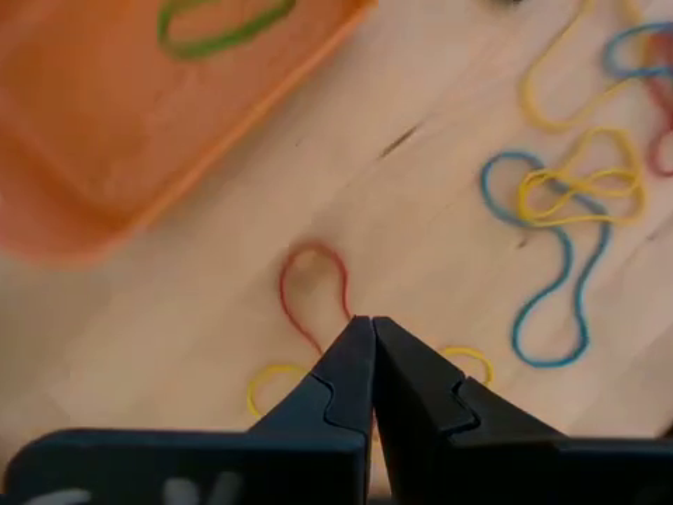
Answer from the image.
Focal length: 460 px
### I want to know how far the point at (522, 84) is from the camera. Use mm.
Roughly 248 millimeters.

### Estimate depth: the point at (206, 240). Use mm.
Roughly 234 millimeters.

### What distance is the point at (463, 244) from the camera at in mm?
Roughly 250 millimeters.

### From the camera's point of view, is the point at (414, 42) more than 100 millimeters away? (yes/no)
Yes.

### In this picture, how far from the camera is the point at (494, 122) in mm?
Roughly 248 millimeters.

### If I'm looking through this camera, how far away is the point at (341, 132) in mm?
Roughly 239 millimeters.

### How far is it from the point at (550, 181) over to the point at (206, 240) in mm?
Roughly 188 millimeters.

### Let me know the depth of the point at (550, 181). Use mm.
Roughly 253 millimeters.

